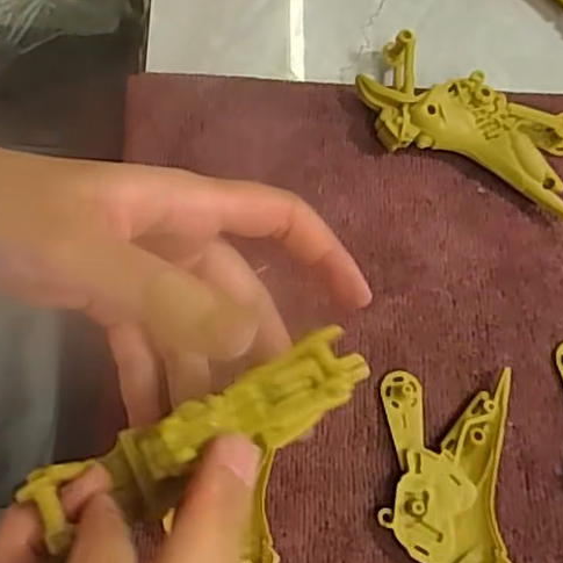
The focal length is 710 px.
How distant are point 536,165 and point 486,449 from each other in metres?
0.117

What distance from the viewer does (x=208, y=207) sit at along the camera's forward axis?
0.222 meters

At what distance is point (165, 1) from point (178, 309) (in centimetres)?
20.9

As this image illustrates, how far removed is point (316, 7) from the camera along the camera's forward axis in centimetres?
34.7

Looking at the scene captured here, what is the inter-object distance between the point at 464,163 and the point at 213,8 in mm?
143

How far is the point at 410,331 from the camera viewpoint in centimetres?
30.9

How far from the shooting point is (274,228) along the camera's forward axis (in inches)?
9.28

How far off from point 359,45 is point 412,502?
0.673 ft

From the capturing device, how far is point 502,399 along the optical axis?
0.299 metres

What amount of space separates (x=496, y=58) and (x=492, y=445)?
0.184m

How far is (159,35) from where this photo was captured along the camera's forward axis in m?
0.331

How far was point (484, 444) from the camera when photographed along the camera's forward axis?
29.3cm

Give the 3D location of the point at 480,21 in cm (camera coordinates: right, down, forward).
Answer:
(10.1, -13.3, 35.8)

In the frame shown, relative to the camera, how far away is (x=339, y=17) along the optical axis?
13.65 inches

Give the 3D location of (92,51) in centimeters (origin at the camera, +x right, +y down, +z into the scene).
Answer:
(-12.6, -15.3, 44.6)

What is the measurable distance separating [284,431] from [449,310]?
0.397 ft

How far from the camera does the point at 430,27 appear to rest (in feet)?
1.159

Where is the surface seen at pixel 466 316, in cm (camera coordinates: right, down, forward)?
(7.6, 1.2, 31.4)
